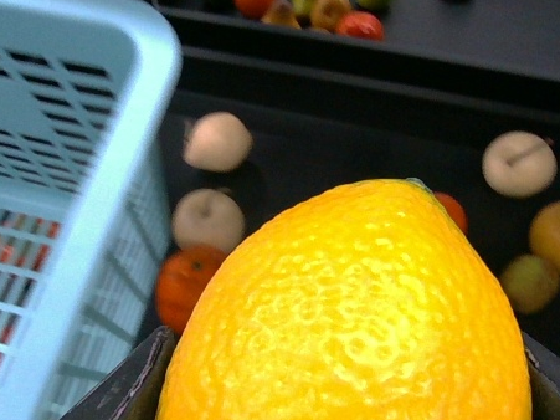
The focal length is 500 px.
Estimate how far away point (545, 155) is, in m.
0.618
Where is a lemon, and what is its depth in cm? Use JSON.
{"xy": [340, 354], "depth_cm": 6.5}
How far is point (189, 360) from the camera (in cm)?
7.5
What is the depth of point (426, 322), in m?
0.068
